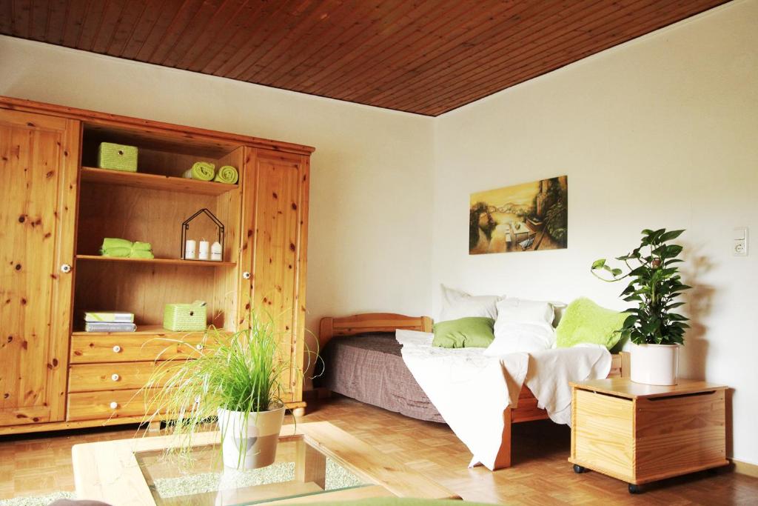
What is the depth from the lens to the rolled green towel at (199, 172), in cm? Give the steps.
Edge pixels: (184, 171), (215, 177)
Physical size across the line of sight: about 20.5 cm
Apparent size = sqrt((215 - 184)^2 + (177 - 171)^2) = 32 px
Focal length: about 610 px
Depth = focal length * physical size / apparent size = 610 * 20.5 / 32 = 390.8 cm
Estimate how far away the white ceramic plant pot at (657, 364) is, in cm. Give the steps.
Edge pixels: (629, 364), (677, 364)
Physical size across the line of sight: about 24.3 cm
Apparent size = 677 - 629 = 48 px
Depth = focal length * physical size / apparent size = 610 * 24.3 / 48 = 308.8 cm
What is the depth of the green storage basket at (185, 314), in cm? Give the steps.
Edge pixels: (163, 316), (207, 316)
Physical size across the line of sight: about 29.2 cm
Apparent size = 207 - 163 = 44 px
Depth = focal length * physical size / apparent size = 610 * 29.2 / 44 = 404.8 cm
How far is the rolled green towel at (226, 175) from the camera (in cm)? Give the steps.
Edge pixels: (214, 176), (239, 176)
Physical size across the line of sight: about 16.6 cm
Apparent size = 239 - 214 = 25 px
Depth = focal length * physical size / apparent size = 610 * 16.6 / 25 = 405.0 cm
